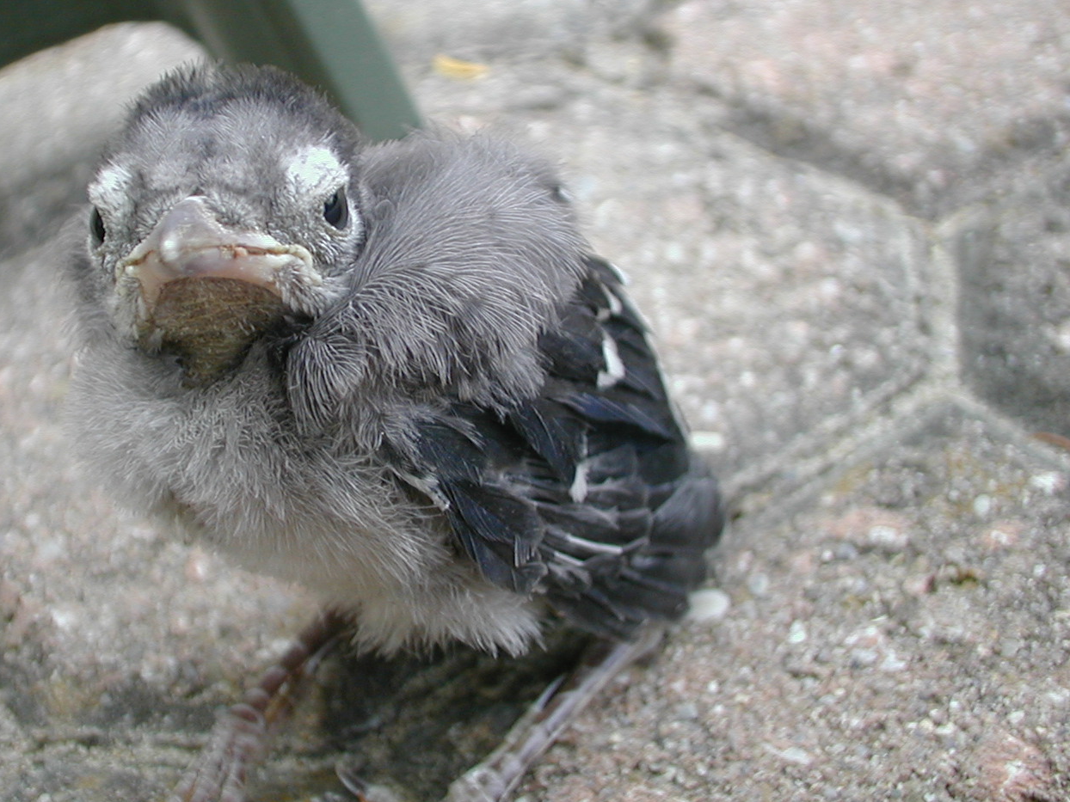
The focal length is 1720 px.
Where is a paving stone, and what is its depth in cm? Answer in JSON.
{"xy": [728, 254], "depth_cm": 32.0}
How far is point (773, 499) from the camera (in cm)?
28.6
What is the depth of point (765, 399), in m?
0.297
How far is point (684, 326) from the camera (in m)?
0.310
